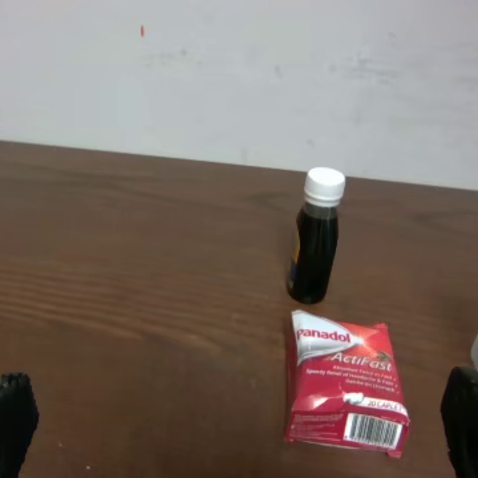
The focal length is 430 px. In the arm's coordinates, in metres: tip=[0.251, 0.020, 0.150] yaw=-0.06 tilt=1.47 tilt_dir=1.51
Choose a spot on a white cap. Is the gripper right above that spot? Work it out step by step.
White cap: at (324, 179)
Where the gripper would land: below the picture
Error right in the picture ~ 0.073 m
Error up in the picture ~ 0.232 m
Picture right, in the arm's axes = (cos(yaw), sin(yaw)) = (cos(-0.06), sin(-0.06)) = (0.998, -0.060)
Picture up, in the arm's axes = (-sin(yaw), cos(yaw)) = (0.060, 0.998)
Move = error right * picture right + error up * picture up = 0.073 * (0.998, -0.060) + 0.232 * (0.060, 0.998) = (0.087, 0.227) m
Target = tip + move = (0.251, 0.020) + (0.087, 0.227) = (0.338, 0.247) m
Length of the move = sqrt(0.087**2 + 0.227**2) = 0.243 m
Lined up (within 0.02 m)? 0.243 >= 0.02, so no
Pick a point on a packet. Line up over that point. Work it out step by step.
Packet: at (345, 392)
Where the gripper would land: below the picture
Error right in the picture ~ 0.078 m
Error up in the picture ~ 0.104 m
Picture right, in the arm's axes = (cos(yaw), sin(yaw)) = (cos(-0.06), sin(-0.06)) = (0.998, -0.060)
Picture up, in the arm's axes = (-sin(yaw), cos(yaw)) = (0.060, 0.998)
Move = error right * picture right + error up * picture up = 0.078 * (0.998, -0.060) + 0.104 * (0.060, 0.998) = (0.084, 0.099) m
Target = tip + move = (0.251, 0.020) + (0.084, 0.099) = (0.335, 0.119) m
Length of the move = sqrt(0.084**2 + 0.099**2) = 0.130 m
Lined up before moving (within 0.02 m)? 0.130 >= 0.02, so no
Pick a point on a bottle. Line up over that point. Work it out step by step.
Bottle: at (312, 258)
Where the gripper would land: below the picture
Error right in the picture ~ 0.075 m
Error up in the picture ~ 0.223 m
Picture right, in the arm's axes = (cos(yaw), sin(yaw)) = (cos(-0.06), sin(-0.06)) = (0.998, -0.060)
Picture up, in the arm's axes = (-sin(yaw), cos(yaw)) = (0.060, 0.998)
Move = error right * picture right + error up * picture up = 0.075 * (0.998, -0.060) + 0.223 * (0.060, 0.998) = (0.088, 0.218) m
Target = tip + move = (0.251, 0.020) + (0.088, 0.218) = (0.339, 0.238) m
Length of the move = sqrt(0.088**2 + 0.218**2) = 0.235 m
Lined up before moving (within 0.02 m)? 0.235 >= 0.02, so no
